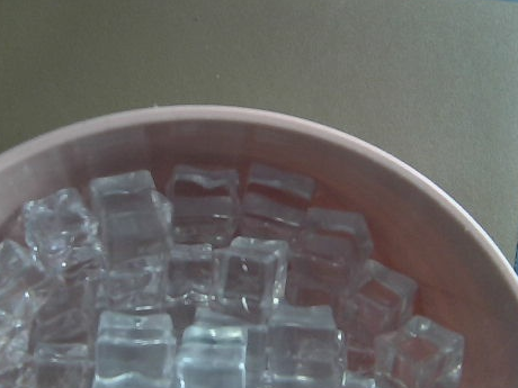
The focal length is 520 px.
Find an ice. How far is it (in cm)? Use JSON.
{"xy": [420, 357], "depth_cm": 17.9}
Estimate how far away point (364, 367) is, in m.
0.18
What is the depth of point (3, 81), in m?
0.21
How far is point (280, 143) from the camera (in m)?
0.14
